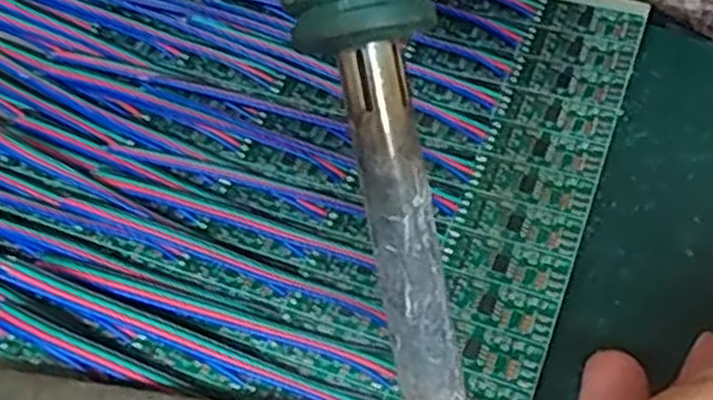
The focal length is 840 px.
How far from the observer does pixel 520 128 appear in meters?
0.231

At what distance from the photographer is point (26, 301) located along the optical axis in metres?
0.217

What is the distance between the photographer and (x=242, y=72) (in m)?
0.251

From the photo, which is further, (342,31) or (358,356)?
(358,356)

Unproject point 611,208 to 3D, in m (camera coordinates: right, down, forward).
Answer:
(0.069, 0.002, 0.228)

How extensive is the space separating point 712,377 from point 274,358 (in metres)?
0.105

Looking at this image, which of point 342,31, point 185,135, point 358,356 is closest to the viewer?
point 342,31

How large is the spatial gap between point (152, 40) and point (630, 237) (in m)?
0.153

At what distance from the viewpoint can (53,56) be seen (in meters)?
0.251

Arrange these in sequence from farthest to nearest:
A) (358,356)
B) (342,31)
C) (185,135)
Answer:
(185,135), (358,356), (342,31)

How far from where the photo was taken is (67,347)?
0.694ft

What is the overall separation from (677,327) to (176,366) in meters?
0.126

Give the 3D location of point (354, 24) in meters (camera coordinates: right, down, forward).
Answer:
(0.000, -0.030, 0.144)

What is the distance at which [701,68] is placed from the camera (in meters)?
0.249

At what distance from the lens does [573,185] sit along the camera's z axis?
0.220 meters

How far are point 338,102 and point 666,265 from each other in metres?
0.100

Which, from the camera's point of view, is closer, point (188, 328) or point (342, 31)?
point (342, 31)

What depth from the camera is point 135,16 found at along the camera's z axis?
0.863 ft

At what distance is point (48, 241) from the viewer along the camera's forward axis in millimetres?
225

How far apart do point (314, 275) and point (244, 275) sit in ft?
0.060

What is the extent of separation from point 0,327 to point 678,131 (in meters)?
0.191

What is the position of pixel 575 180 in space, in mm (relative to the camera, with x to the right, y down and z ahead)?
(58, -5, 221)
